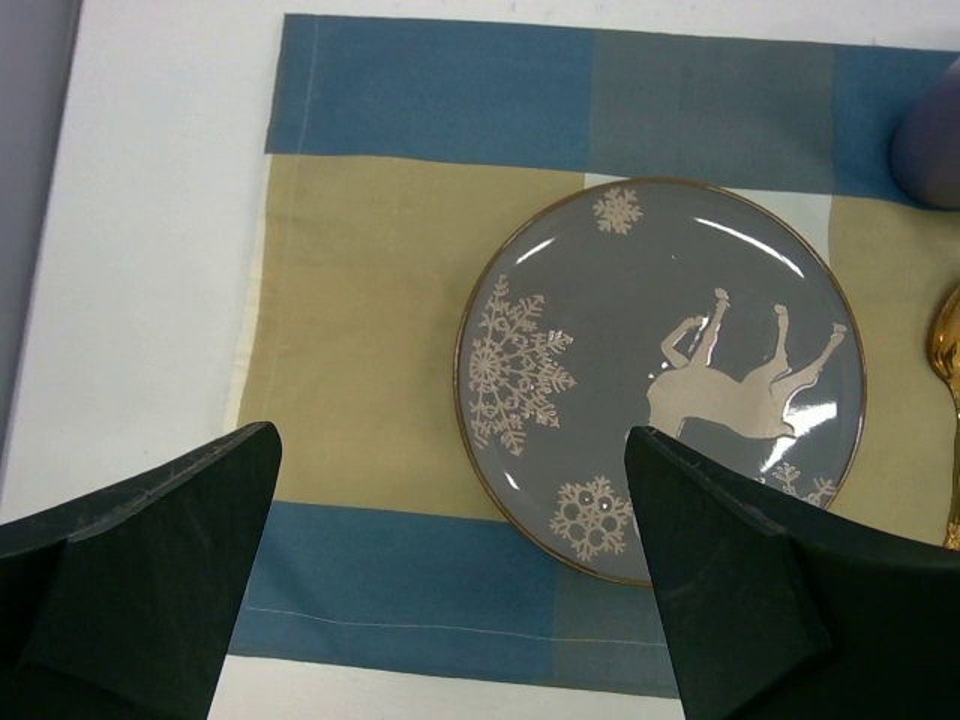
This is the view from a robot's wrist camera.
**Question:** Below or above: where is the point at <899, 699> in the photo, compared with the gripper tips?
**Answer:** below

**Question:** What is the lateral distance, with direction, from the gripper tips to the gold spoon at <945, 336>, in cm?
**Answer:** right by 25.8cm

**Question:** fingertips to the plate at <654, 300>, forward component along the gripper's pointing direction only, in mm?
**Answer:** 149mm

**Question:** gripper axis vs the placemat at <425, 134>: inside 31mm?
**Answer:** no

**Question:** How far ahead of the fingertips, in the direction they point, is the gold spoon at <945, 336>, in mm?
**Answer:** 131mm

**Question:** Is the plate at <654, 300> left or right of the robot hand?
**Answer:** right

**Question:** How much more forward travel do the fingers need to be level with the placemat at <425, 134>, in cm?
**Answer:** 23.3cm

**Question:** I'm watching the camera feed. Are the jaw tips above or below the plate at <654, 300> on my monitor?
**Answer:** below

